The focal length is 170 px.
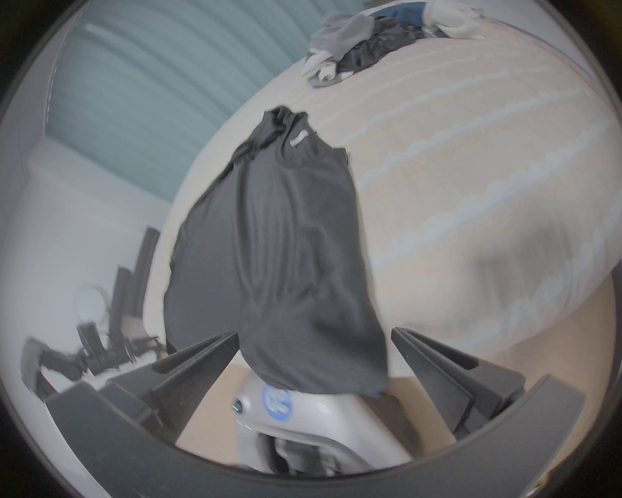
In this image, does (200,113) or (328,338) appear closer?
(328,338)

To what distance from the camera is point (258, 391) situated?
323mm

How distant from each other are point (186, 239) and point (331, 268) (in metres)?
0.45

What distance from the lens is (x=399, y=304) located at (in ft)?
0.33

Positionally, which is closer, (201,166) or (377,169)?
(377,169)

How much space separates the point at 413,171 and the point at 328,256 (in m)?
0.10

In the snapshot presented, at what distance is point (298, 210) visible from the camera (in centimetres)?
18.0

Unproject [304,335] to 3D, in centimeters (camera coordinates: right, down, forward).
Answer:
(-0.5, 6.9, 12.7)

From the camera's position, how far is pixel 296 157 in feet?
0.73

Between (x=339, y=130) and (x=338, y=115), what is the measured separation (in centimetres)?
4.4

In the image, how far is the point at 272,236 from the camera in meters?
0.19

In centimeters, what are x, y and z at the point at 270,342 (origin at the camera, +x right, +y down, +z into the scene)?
(-3.7, 8.7, 14.4)

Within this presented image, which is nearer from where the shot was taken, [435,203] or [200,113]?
[435,203]

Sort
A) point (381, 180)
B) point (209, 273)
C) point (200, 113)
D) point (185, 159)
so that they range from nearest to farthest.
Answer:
point (381, 180) < point (209, 273) < point (200, 113) < point (185, 159)

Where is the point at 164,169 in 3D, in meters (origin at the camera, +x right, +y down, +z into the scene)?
(-1.841, -1.003, 1.561)

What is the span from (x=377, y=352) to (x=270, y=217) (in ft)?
0.60

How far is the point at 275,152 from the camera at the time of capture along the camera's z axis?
0.26 m

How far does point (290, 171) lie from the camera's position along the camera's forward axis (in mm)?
211

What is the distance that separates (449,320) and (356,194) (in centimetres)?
12.4

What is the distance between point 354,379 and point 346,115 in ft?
1.00

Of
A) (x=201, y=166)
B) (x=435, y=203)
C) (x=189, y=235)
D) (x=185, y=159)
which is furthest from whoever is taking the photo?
(x=185, y=159)

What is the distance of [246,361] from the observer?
0.519 feet

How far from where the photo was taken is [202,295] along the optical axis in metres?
0.25
